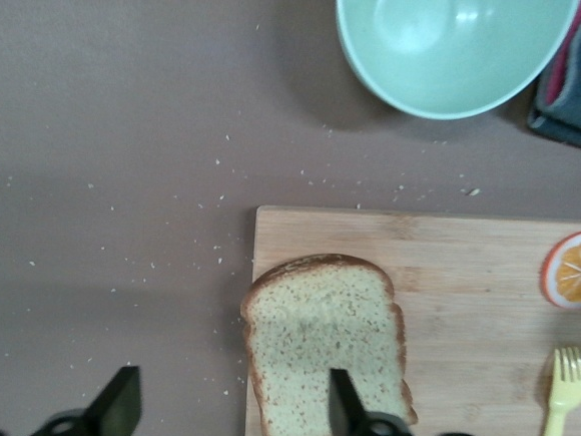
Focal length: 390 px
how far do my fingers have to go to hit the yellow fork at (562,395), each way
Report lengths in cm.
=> right 23.9, down 7.1, forward 11.8
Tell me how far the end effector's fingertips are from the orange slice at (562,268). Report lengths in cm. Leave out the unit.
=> 24.8
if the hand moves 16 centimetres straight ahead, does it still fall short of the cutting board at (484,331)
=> no
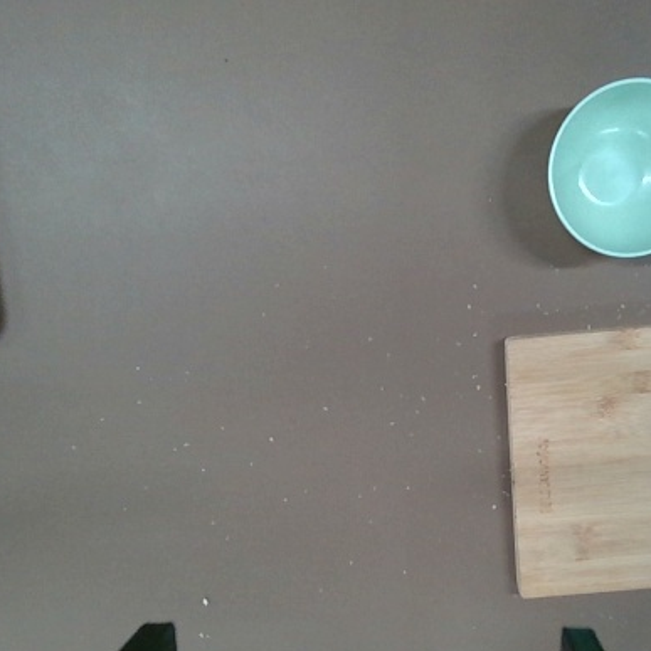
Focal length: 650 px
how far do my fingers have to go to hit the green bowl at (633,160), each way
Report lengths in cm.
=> right 17.6, up 20.6, forward 34.9
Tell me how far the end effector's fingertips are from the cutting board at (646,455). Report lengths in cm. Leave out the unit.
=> 43.9
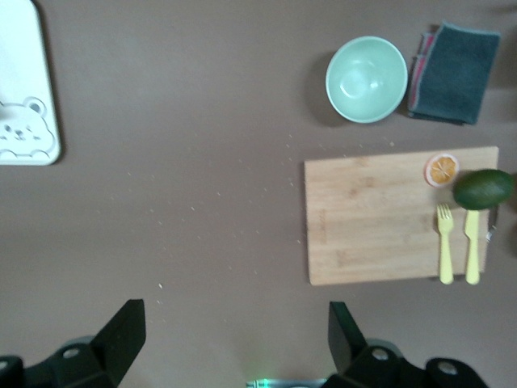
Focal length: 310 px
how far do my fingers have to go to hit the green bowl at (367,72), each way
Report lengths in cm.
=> right 18.1, up 21.4, forward 34.9
